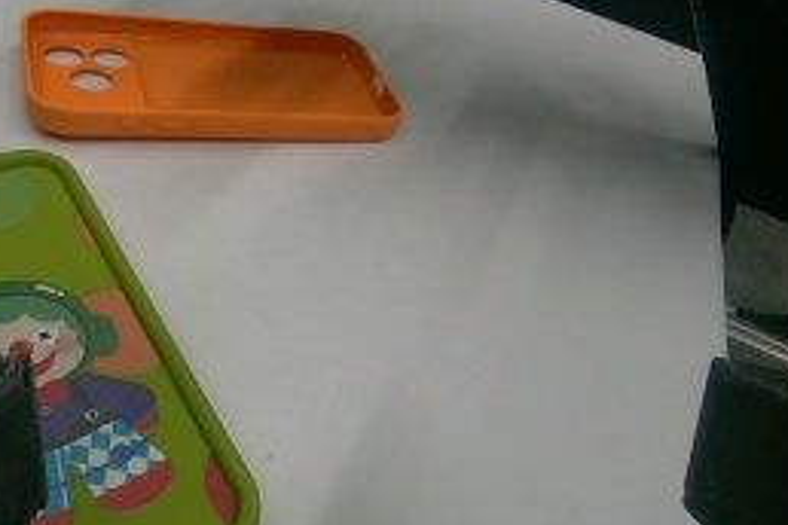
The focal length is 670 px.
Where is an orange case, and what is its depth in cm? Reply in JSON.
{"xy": [132, 74], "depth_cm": 27.7}
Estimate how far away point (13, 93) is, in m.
0.26
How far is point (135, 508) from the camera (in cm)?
15.0
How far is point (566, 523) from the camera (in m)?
0.19
